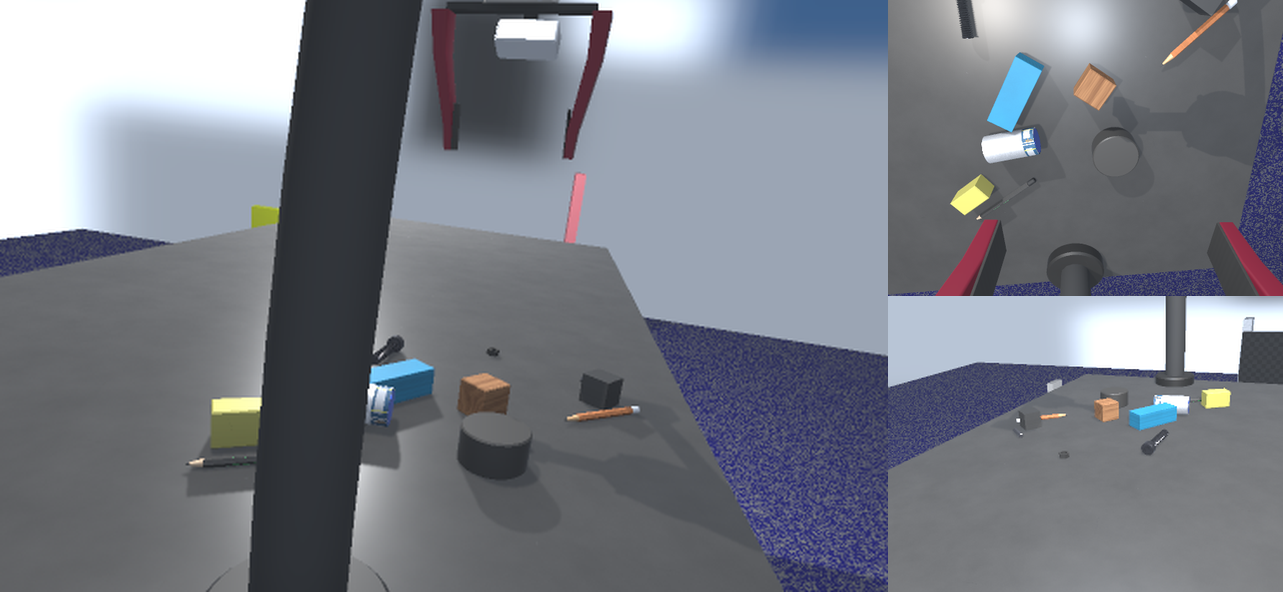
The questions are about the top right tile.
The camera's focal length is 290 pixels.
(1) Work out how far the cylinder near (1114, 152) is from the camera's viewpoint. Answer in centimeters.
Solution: 33.7 centimeters
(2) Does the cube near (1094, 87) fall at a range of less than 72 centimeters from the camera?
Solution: yes
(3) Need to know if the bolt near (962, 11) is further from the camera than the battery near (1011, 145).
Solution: no
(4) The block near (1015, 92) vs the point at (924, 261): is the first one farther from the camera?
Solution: no
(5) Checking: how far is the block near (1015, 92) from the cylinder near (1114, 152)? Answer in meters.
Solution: 0.130 meters
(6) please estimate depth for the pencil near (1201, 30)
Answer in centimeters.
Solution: 30.1 centimeters
